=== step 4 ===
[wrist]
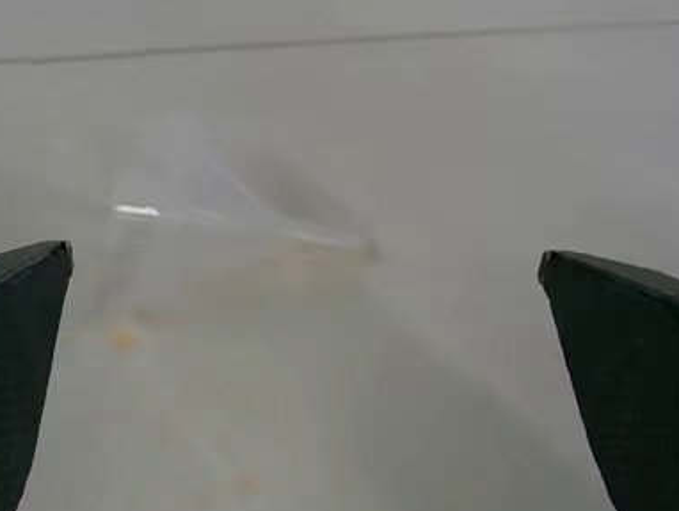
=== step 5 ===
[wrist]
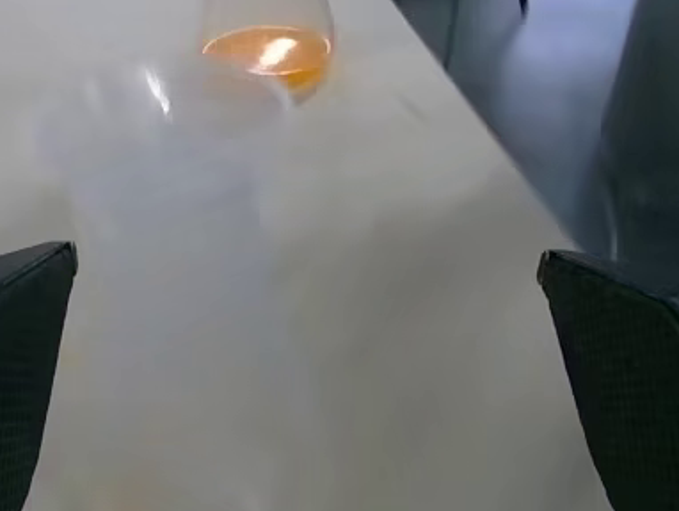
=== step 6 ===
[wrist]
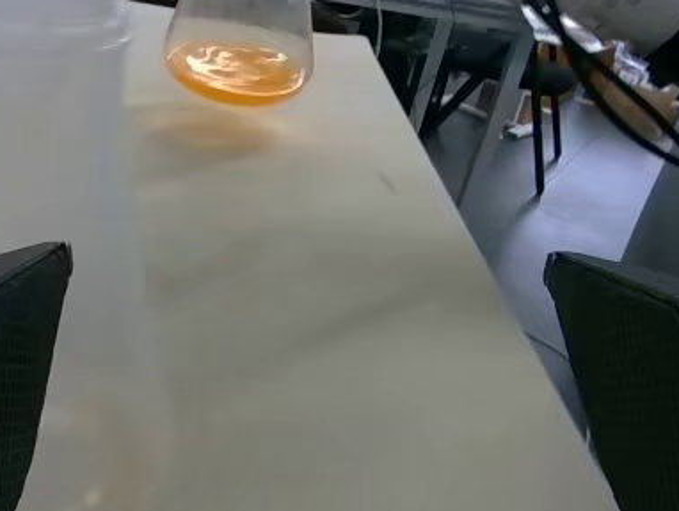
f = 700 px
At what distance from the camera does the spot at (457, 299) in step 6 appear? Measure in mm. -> ~324 mm
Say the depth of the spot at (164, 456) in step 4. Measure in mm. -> ~154 mm
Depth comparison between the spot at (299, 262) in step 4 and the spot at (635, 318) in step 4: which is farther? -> The spot at (299, 262) in step 4
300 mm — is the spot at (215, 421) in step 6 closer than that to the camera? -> Yep
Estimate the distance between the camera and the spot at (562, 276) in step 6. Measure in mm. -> ~104 mm
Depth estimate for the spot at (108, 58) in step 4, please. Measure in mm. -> ~277 mm
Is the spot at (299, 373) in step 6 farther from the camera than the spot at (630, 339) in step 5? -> Yep
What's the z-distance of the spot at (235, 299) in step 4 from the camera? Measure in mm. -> ~191 mm
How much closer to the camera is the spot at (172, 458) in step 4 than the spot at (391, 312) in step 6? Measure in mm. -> 146 mm
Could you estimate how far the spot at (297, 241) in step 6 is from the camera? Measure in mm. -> ~336 mm
